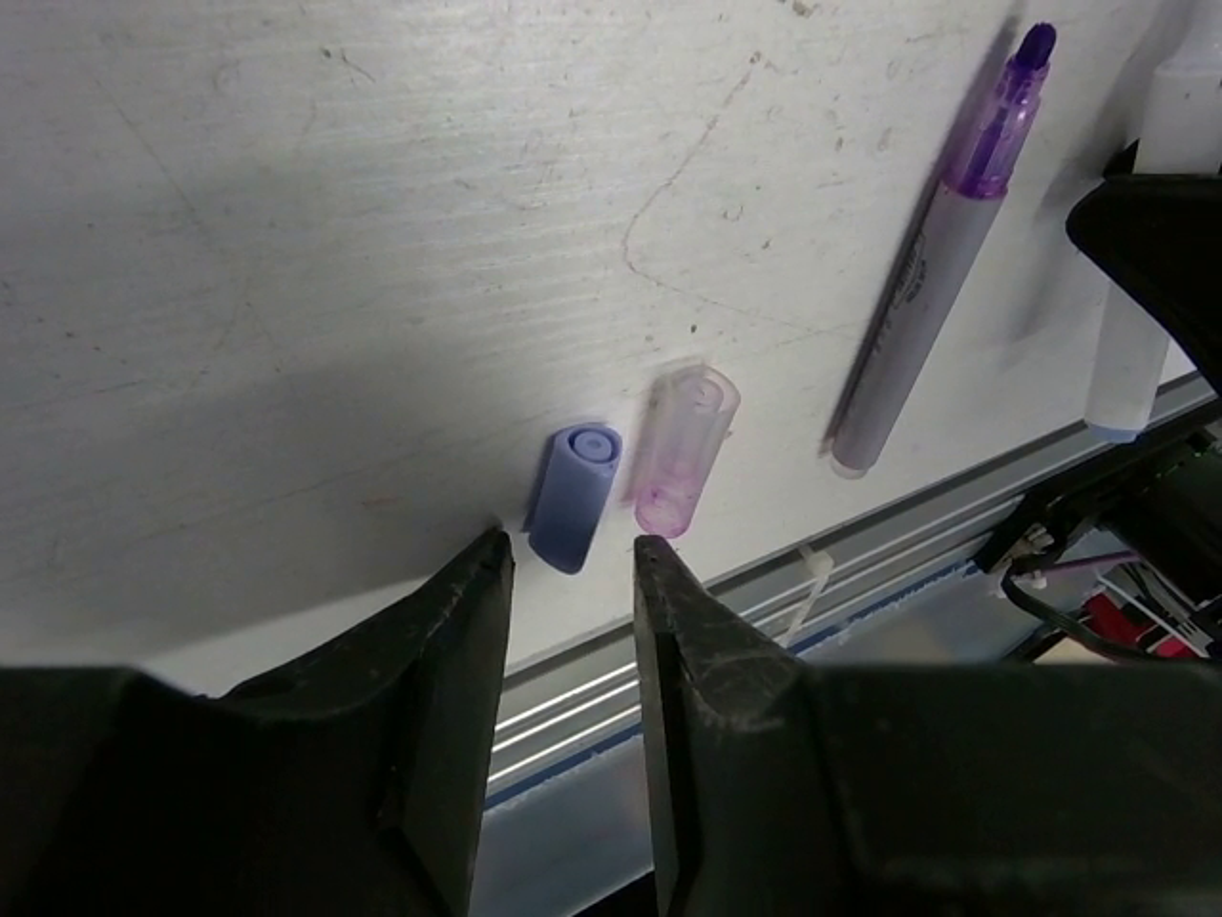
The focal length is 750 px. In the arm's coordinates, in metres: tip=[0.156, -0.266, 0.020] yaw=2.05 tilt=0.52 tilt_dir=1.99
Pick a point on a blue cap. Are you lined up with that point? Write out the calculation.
Blue cap: pixel (583, 457)
Where the gripper would land: (569, 550)
Offset right in the image ≈ 0.004 m
Offset up in the image ≈ 0.026 m
Image right, in the arm's axes = (cos(yaw), sin(yaw)) = (cos(2.05), sin(2.05)) = (-0.461, 0.887)
Image up, in the arm's axes = (-sin(yaw), cos(yaw)) = (-0.887, -0.461)
Move = offset right * image right + offset up * image up = 0.004 * (-0.461, 0.887) + 0.026 * (-0.887, -0.461) = (-0.025, -0.008) m
Goal = tip + move = (0.156, -0.266) + (-0.025, -0.008) = (0.131, -0.274) m
Length of the move = sqrt((-0.025)^2 + (-0.008)^2) = 0.026 m
Lined up (within 0.02 m)? 0.026 >= 0.02, so no
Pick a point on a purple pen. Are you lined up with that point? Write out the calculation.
Purple pen: pixel (969, 195)
Where the gripper would land: (569, 550)
Offset right in the image ≈ 0.077 m
Offset up in the image ≈ 0.057 m
Image right, in the arm's axes = (cos(yaw), sin(yaw)) = (cos(2.05), sin(2.05)) = (-0.461, 0.887)
Image up, in the arm's axes = (-sin(yaw), cos(yaw)) = (-0.887, -0.461)
Move = offset right * image right + offset up * image up = 0.077 * (-0.461, 0.887) + 0.057 * (-0.887, -0.461) = (-0.086, 0.042) m
Goal = tip + move = (0.156, -0.266) + (-0.086, 0.042) = (0.070, -0.224) m
Length of the move = sqrt((-0.086)^2 + 0.042^2) = 0.096 m
Lined up (within 0.02 m)? 0.096 >= 0.02, so no
